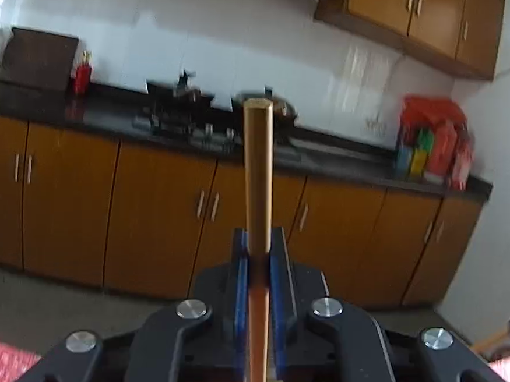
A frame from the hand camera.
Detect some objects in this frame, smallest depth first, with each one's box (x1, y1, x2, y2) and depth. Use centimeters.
1. wooden cabinet: [23, 123, 118, 287]; 123.9 cm
2. wooden cabinet: [104, 143, 216, 299]; 134.8 cm
3. wooden cabinet: [193, 164, 305, 275]; 141.7 cm
4. wooden cabinet: [289, 179, 385, 299]; 155.1 cm
5. red bottle: [73, 51, 92, 96]; 161.1 cm
6. wooden cabinet: [403, 197, 481, 306]; 174.1 cm

